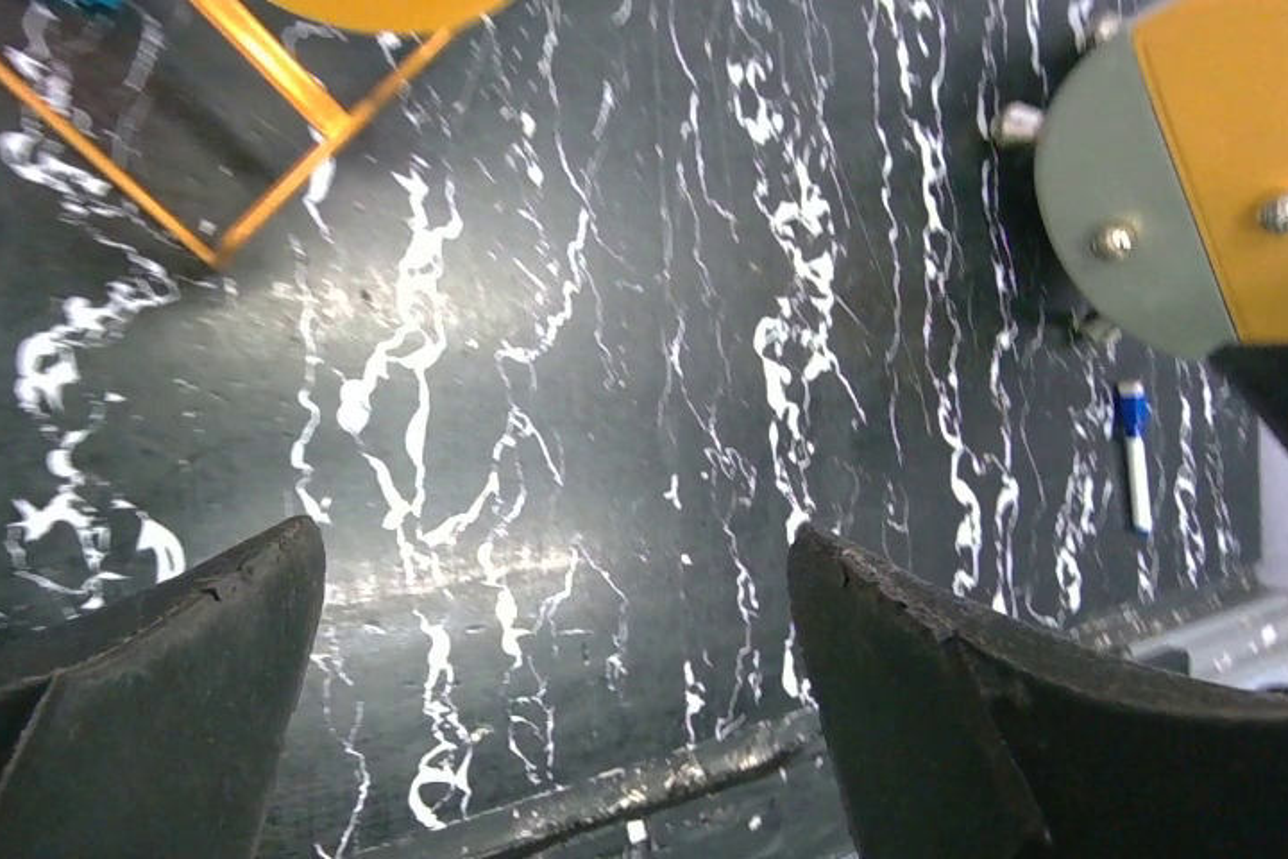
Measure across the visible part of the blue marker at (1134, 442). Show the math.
Real span ≈ 11.0 cm
Opposite edges: (1132, 381), (1137, 530)
Apparent span = √((1137 - 1132)² + (530 - 381)²) = 149 px
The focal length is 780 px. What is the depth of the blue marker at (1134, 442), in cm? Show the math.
Distance from the camera = focal length · real span / apparent span = 780 · 11.0 / 149 = 57.6 cm
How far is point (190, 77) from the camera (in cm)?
28.2
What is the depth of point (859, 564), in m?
0.114
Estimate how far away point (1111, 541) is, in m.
0.553
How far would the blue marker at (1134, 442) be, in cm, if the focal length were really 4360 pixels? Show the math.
Distance from the camera = focal length · real span / apparent span = 4360 · 11.0 / 149 = 321.9 cm
